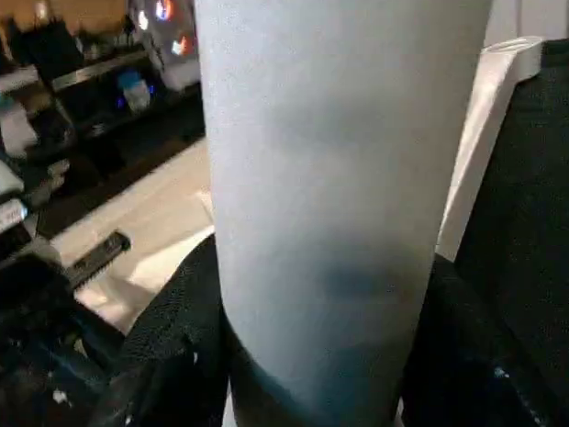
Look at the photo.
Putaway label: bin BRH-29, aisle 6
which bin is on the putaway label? Bin BRH-29
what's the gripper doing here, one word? Holding
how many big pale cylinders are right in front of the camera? There is one.
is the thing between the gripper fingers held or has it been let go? It looks held between the dark fingers.
What's the range from the camera to the tube near (328, 178) in centimetres? 5.6 centimetres
